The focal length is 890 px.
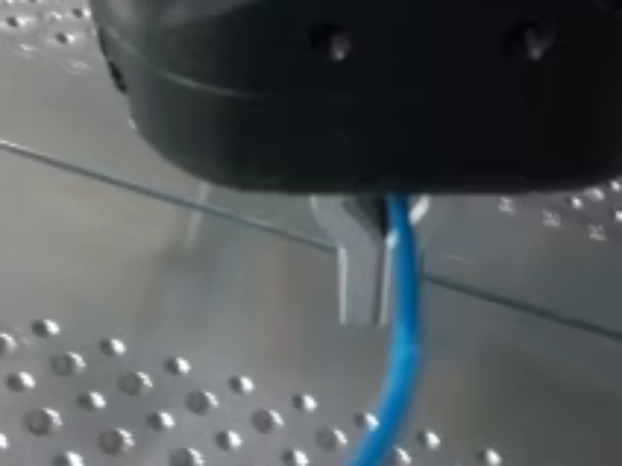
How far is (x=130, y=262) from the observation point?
0.949 feet

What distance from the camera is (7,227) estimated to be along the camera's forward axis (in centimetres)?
28.5

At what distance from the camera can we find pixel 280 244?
12.38 inches

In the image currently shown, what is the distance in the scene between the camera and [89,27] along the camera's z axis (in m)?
0.370

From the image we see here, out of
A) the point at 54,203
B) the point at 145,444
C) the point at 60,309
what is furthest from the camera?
the point at 54,203

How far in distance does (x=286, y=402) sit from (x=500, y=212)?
139 mm

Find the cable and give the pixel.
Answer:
[397,370]

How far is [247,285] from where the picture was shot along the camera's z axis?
29.6 centimetres

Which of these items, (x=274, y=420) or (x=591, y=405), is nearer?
(x=274, y=420)

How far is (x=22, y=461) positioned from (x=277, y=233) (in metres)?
0.123

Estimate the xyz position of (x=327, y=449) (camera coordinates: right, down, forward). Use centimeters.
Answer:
(0.5, 6.4, 26.2)

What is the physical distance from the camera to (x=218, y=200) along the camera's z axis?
0.320m

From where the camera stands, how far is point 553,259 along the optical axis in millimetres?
350

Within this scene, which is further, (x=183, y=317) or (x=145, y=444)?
(x=183, y=317)

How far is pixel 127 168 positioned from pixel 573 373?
0.567 feet

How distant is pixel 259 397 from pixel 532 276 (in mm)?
128

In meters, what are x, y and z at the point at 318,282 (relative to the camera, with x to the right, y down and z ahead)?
(0.003, 0.017, 0.307)

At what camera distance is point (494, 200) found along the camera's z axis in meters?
0.366
